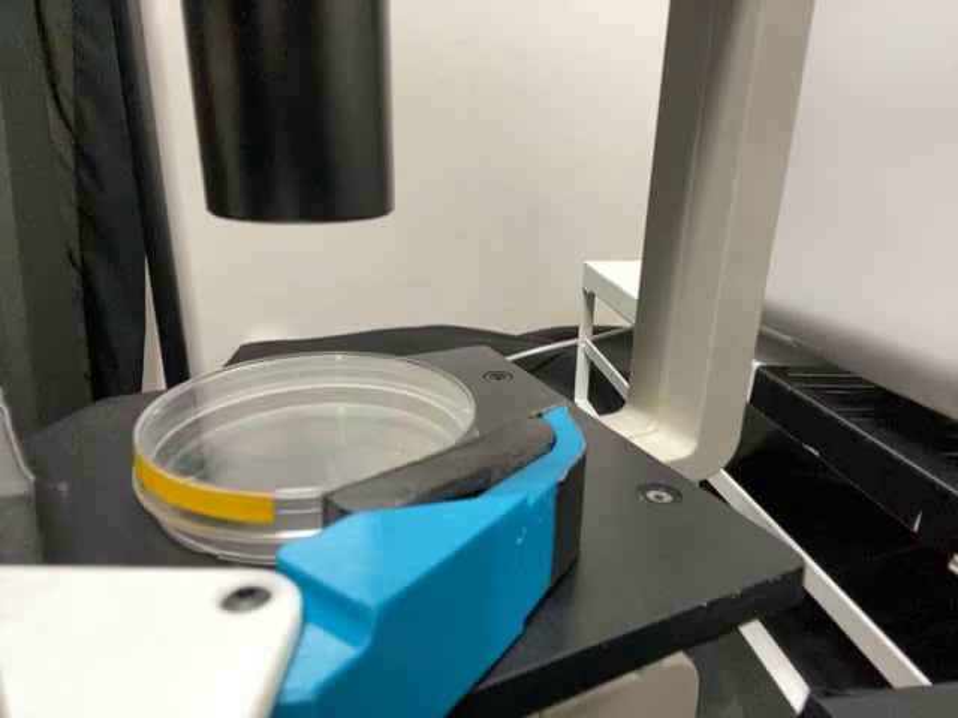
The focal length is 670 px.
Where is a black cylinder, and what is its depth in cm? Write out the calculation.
Pixel: (294, 111)
Opposite edges: (195, 113), (390, 107)
Size in the image = sqrt((390 - 195)^2 + (113 - 107)^2) = 195 px
Actual size: about 4.0 cm
Depth = focal length * actual size / size in the image = 670 * 4.0 / 195 = 13.7 cm
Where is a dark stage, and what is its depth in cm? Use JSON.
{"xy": [657, 561], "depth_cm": 16.6}
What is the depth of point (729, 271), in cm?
22.2
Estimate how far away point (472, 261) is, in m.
1.119
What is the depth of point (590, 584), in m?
0.157
